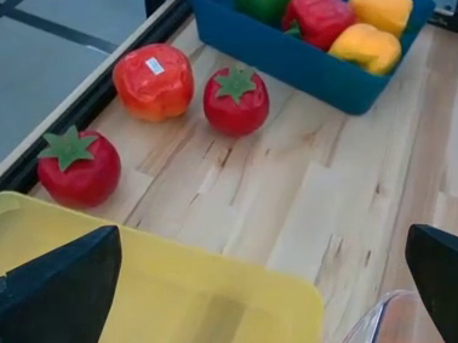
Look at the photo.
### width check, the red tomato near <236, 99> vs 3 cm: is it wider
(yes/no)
Yes.

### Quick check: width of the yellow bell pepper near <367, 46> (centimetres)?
6.5 cm.

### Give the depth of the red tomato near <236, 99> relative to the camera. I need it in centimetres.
36.9 cm.

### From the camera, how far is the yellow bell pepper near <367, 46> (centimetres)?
41.3 cm.

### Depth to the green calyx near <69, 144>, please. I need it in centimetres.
32.0 cm.

